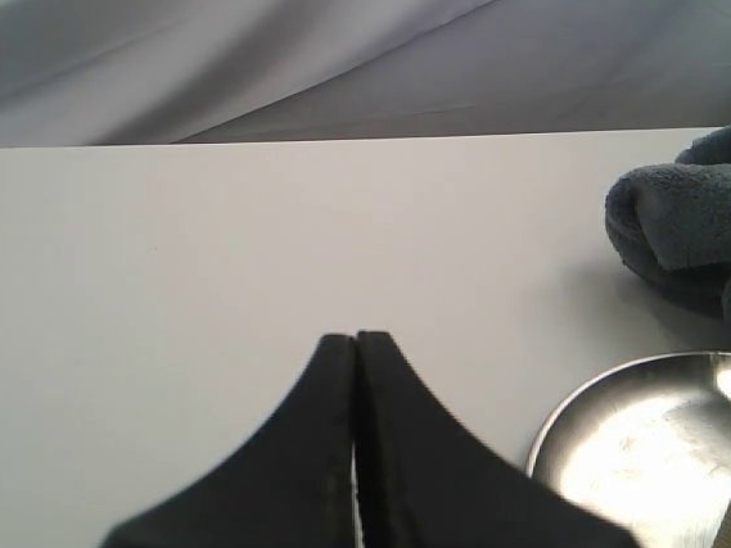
> From where this photo was taken, how far away is pixel (x=398, y=320)? I need it in inches. A rough figure will do.
17
> From where this photo was taken, how far away is pixel (x=509, y=87)? I need it in inches. A rough figure will do.
43
> From where this photo was taken, how far away is pixel (x=574, y=28)? I need it in inches. A rough figure will do.
41
> From where this photo was taken, how far away is pixel (x=694, y=517)? I need it in inches. A rough figure will do.
12
> From where this photo was taken, how far away is pixel (x=595, y=181)? I need it in inches. A rough figure will do.
23
> From where this photo was taken, how far away is pixel (x=691, y=72)? I need it in inches. A rough figure will do.
42
